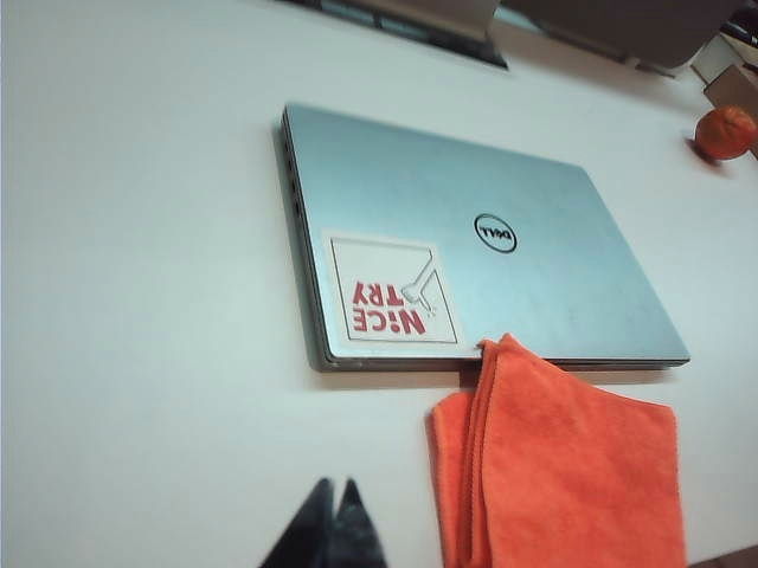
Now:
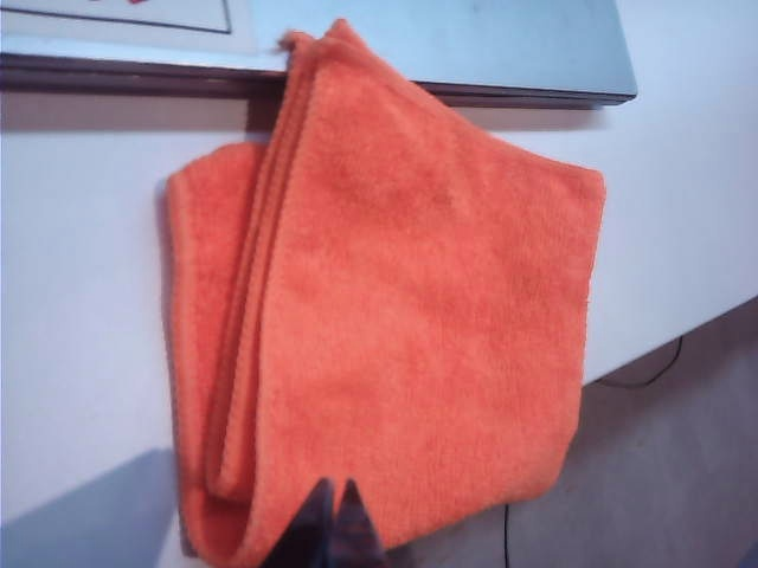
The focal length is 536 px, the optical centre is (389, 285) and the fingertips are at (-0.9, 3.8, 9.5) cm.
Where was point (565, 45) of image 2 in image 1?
[631, 333]
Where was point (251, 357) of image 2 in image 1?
[478, 499]
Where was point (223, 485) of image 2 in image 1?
[472, 565]
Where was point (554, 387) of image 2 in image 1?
[663, 550]
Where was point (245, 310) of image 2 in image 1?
[472, 474]
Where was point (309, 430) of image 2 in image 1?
[512, 544]
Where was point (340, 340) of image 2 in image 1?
[522, 497]
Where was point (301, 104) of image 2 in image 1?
[491, 372]
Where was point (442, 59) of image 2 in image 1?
[557, 345]
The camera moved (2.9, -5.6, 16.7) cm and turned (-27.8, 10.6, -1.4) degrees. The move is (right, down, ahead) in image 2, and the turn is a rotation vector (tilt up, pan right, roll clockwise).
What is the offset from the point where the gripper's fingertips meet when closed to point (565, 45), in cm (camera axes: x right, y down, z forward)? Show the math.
Same point in image 1: (631, 333)
Lens distortion: small
Corrected for the turn = (631, 333) rotated by (27.8, -10.6, 1.4) degrees = (533, 71)
Disparity in x = 533 - 565 = -32 px
Pixels from centre = 533 - 389 = 144 px
Depth = (focal length * move right - pixels from centre * move ahead) / disparity = (536 * 2.9 - 144 * 16.7) / (-32) = (1554.4 - 2404.8) / (-32) = -850.4 / (-32) = 26.6 cm
Right of the camera = (x - centre x) * depth / focal length = (565 - 389) * 26.6 / 536 = 8.7 cm
Down from the camera = (y - centre y) * depth / focal length = (45 - 285) * 26.6 / 536 = -11.9 cm
Offset = (right, down, depth) - fingertips = (8.7, -11.9, 26.6) - (-0.9, 3.8, 9.5) = (9.6, -15.7, 17.1) cm
Between the fingers? no
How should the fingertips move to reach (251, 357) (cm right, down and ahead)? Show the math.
Same point in image 1: (478, 499)
Lens distortion: small
Corrected for the turn = (478, 499) rotated by (27.8, -10.6, 1.4) degrees = (372, 228)
Disparity in y = 228 - 357 = -129 px
Pixels from centre = 228 - 285 = -57 px
Depth = (focal length * move down - pixels from centre * move ahead) / disparity = (536 * (-5.6) - (-57) * 16.7) / (-129) = (-3001.6 - (-951.9)) / (-129) = -2049.7 / (-129) = 15.9 cm
Right of the camera = (x - centre x) * depth / focal length = (251 - 389) * 15.9 / 536 = -4.1 cm
Down from the camera = (y - centre y) * depth / focal length = (357 - 285) * 15.9 / 536 = 2.1 cm
Offset = (right, down, depth) - fingertips = (-4.1, 2.1, 15.9) - (-0.9, 3.8, 9.5) = (-3.2, -1.7, 6.4) cm
Between the fingers? no
